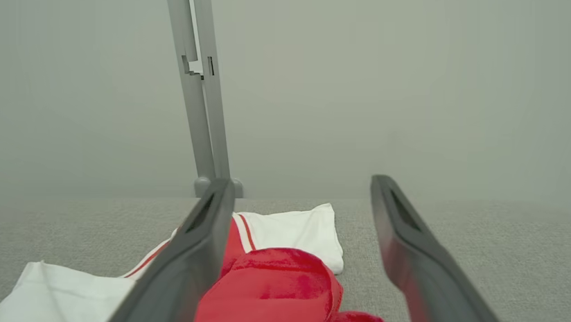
What distance separates the spot at pixel (522, 214) from the camera? -> 39.9 cm or so.
What distance separates the spot at pixel (119, 257) from the camera? -> 32.5 cm or so.
What distance separates the spot at pixel (385, 48) from the camera? -> 62.0 cm or so.
